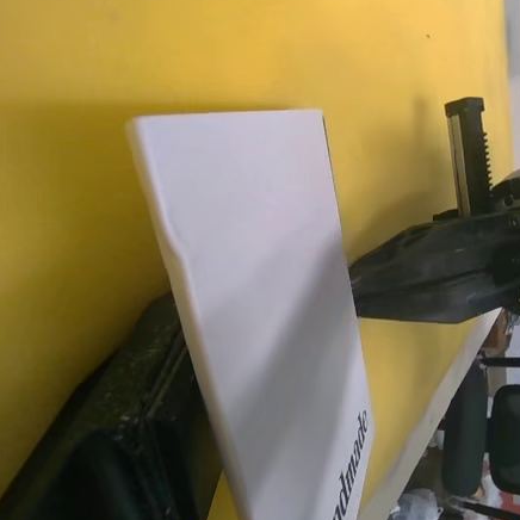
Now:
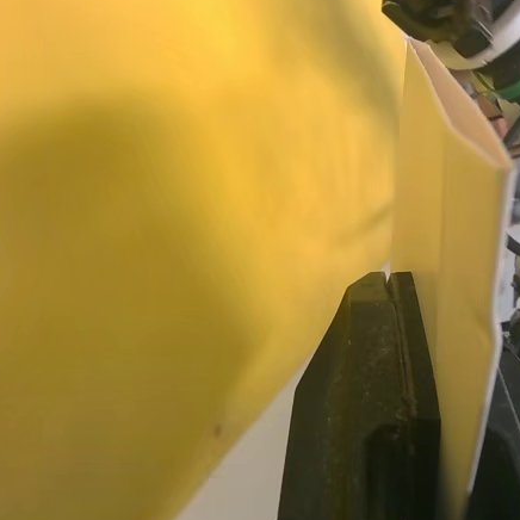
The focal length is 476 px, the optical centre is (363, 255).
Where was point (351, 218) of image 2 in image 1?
hidden
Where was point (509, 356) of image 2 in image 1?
on the gripper
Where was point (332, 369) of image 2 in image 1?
on the gripper
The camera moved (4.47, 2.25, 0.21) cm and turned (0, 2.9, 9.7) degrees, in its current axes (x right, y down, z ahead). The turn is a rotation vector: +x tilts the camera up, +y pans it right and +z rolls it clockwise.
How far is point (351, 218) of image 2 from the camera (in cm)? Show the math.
Match in image 1: hidden, so can't triangulate
Depth by eye ≈ 23.7 cm
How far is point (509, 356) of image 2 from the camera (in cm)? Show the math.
Match in image 1: it moves with the camera, so can't triangulate
Depth by eye ≈ 6.9 cm
